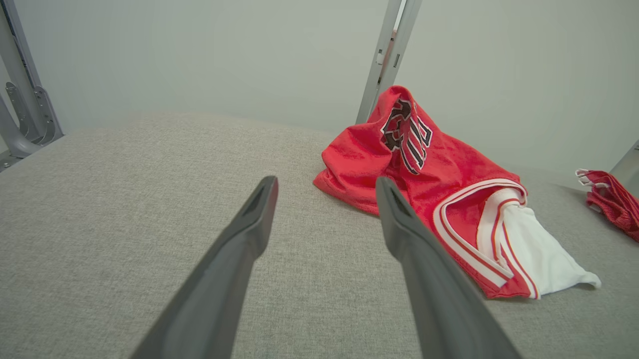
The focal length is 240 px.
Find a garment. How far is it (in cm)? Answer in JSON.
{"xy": [439, 189], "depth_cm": 28.9}
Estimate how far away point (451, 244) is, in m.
0.244
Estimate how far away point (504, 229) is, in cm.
28.6
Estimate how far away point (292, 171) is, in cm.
32.0
